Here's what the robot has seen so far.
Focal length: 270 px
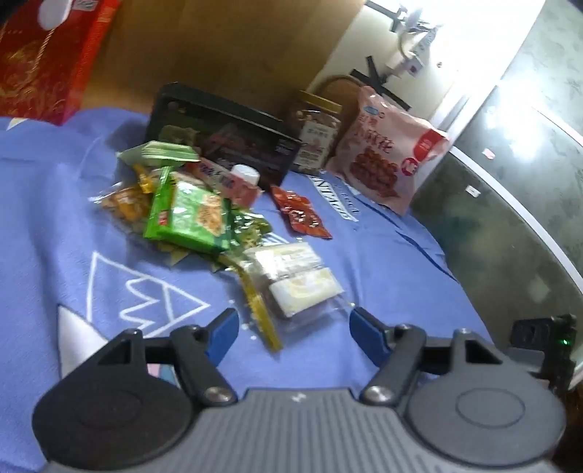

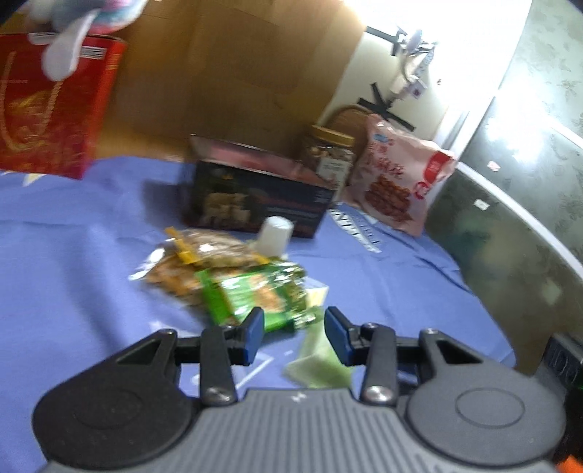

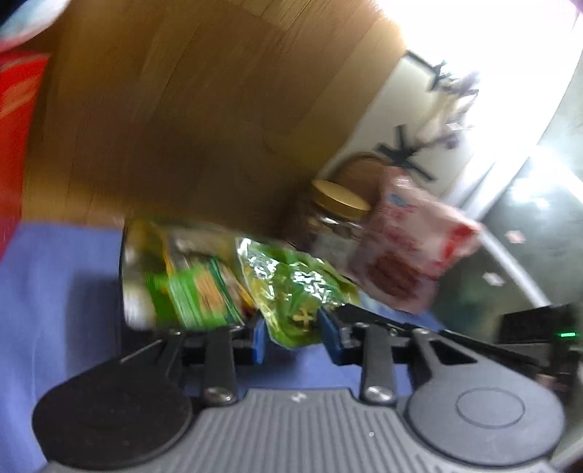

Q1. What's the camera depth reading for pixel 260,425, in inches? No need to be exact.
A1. 2

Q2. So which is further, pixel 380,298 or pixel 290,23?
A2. pixel 380,298

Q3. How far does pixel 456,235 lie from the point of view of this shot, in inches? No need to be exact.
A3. 18

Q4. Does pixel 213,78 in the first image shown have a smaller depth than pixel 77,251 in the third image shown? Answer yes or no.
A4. no

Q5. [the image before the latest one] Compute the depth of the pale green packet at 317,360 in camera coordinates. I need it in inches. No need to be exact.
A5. 8

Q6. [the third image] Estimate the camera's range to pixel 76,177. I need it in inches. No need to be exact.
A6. 10

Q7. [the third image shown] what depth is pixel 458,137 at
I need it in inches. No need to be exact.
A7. 16

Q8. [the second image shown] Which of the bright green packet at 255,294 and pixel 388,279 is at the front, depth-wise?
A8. bright green packet at 255,294

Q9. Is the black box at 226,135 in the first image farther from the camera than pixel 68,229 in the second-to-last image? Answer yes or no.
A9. yes

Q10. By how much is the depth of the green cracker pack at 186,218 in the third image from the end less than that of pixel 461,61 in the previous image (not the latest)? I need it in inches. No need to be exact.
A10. 14

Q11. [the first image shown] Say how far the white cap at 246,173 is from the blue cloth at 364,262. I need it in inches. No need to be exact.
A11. 8

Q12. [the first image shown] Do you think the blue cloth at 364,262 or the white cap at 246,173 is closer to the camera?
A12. white cap

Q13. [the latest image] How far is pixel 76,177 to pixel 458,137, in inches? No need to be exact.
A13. 23

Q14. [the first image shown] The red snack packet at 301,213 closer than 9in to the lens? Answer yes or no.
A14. no

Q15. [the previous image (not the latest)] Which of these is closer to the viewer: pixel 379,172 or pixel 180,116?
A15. pixel 180,116

